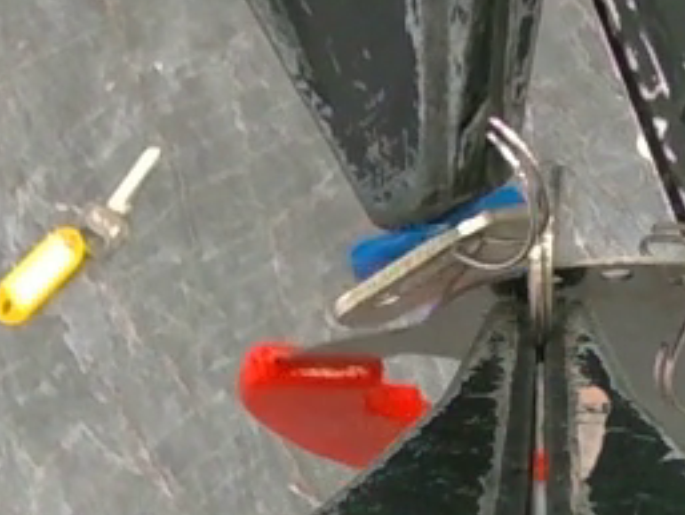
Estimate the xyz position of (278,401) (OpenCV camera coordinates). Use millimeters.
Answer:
(-9, 22, 184)

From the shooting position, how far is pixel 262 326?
0.475 m

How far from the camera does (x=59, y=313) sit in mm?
512

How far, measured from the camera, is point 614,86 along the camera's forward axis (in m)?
0.453

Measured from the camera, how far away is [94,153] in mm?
535

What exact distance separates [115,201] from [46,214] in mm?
34

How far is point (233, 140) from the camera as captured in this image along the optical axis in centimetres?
51.1

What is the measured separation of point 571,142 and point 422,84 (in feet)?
1.172

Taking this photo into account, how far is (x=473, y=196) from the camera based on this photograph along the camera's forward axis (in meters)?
0.118

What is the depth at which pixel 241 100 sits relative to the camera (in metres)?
0.517

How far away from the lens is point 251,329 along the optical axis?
1.564ft

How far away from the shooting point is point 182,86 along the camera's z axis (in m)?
0.530

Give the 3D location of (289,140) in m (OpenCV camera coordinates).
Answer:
(-0.021, -0.050, 0.501)

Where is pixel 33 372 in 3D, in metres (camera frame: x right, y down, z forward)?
(-0.123, 0.046, 0.507)
